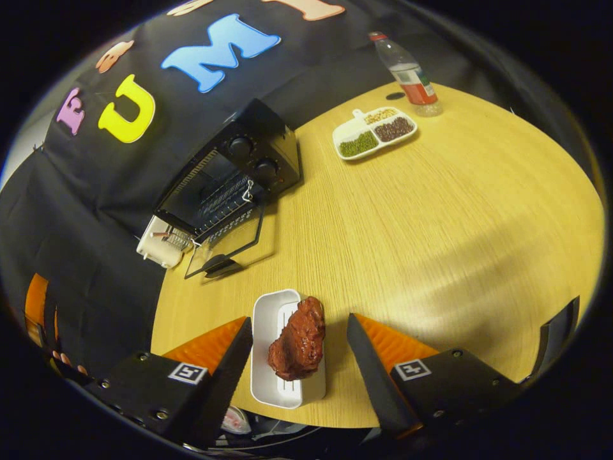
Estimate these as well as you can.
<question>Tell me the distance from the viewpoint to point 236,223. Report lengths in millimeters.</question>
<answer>405</answer>
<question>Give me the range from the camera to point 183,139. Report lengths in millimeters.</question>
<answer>585</answer>
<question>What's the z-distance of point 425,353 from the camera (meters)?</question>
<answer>0.075</answer>
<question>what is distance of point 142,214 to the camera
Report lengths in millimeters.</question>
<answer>781</answer>
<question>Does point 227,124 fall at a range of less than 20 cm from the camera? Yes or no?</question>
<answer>No</answer>
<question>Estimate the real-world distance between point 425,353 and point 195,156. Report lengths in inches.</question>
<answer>15.9</answer>
